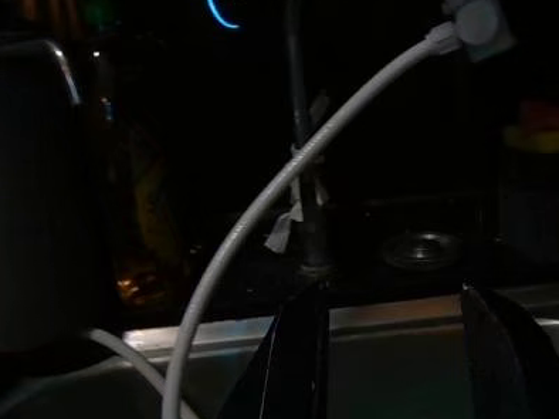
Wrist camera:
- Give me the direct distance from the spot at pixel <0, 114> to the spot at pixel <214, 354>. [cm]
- Around 24.2cm.
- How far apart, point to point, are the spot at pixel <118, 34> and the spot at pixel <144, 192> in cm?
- Around 13.1cm.
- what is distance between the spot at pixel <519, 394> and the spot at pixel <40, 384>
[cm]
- Around 48.8cm.
